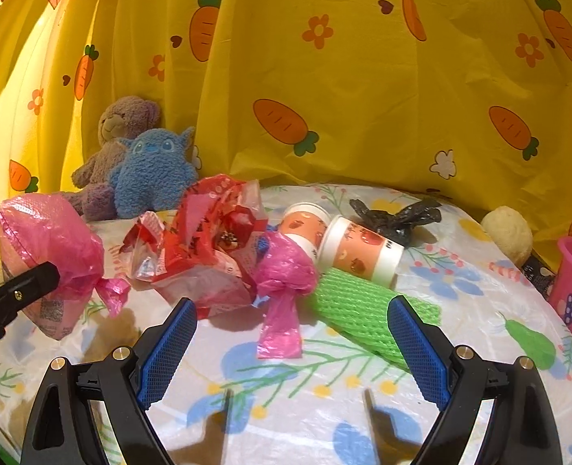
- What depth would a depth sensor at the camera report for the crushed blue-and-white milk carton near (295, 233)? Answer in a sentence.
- This photo doesn't show any crushed blue-and-white milk carton.
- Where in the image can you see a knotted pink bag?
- (287, 272)
